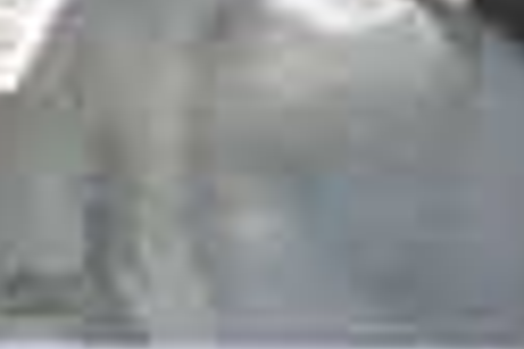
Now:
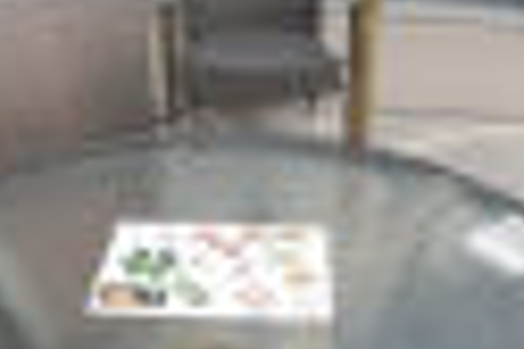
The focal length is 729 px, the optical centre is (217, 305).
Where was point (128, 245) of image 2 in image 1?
out of view
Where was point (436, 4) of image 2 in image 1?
out of view
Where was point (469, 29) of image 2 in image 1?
out of view
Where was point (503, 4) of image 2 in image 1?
out of view
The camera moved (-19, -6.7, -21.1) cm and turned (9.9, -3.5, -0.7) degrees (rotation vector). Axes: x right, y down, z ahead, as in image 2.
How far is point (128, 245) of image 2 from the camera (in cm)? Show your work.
Same point in image 1: out of view, so can't triangulate
Depth ≈ 73.3 cm
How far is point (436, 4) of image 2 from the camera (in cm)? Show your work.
Same point in image 1: out of view, so can't triangulate
Depth ≈ 282.6 cm
